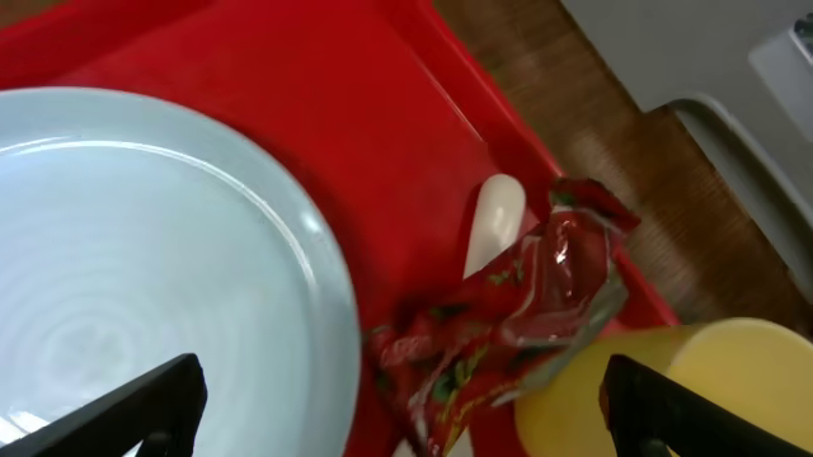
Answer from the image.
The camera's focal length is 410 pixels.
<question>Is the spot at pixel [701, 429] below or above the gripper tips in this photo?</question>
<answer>below</answer>
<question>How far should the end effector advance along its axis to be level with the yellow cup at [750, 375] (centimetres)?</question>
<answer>2.6 centimetres</answer>
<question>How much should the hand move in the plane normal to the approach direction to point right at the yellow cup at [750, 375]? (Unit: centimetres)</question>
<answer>right: 11.0 centimetres, down: 2.7 centimetres</answer>
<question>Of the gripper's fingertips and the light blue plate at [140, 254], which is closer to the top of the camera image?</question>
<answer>the light blue plate at [140, 254]</answer>
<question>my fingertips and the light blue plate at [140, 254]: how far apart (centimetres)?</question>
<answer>11.8 centimetres</answer>
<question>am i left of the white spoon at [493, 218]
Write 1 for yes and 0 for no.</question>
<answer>1</answer>
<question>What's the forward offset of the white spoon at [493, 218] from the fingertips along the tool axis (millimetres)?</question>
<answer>95 millimetres</answer>
